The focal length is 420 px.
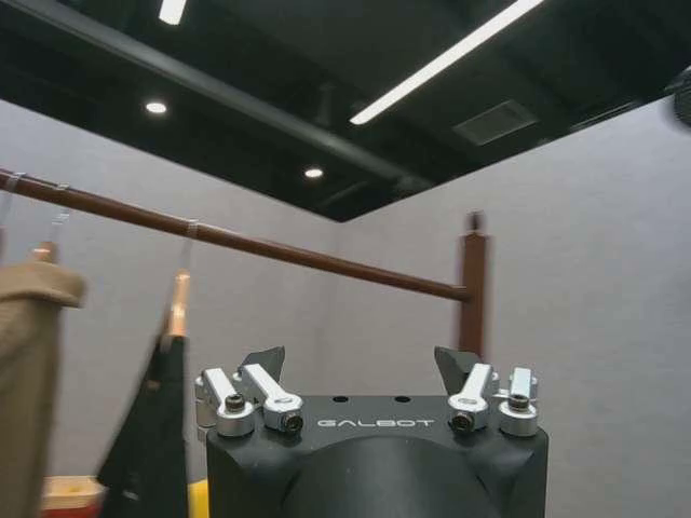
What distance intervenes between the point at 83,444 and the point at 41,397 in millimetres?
1065

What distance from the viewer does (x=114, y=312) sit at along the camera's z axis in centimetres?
144.2

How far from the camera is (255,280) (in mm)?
1753

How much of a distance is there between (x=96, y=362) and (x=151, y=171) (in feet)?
2.274

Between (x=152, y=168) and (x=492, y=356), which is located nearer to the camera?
(x=492, y=356)

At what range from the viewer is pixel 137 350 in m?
1.481

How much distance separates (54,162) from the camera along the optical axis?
1.387 meters

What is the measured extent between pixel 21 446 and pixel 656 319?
1.141m

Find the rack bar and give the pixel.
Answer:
(271, 251)

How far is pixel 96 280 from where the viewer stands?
1431 millimetres

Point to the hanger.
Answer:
(178, 308)

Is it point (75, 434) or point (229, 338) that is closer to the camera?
point (75, 434)

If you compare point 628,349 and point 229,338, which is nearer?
point 628,349

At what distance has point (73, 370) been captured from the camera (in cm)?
140.0

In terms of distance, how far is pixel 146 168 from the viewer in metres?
1.511

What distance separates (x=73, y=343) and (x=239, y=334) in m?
0.572

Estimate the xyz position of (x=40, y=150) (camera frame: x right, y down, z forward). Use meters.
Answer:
(-0.971, -0.359, 1.360)

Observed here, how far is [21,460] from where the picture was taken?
0.501m

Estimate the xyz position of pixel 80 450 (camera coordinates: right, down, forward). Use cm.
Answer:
(-84.5, 62.2, 136.5)
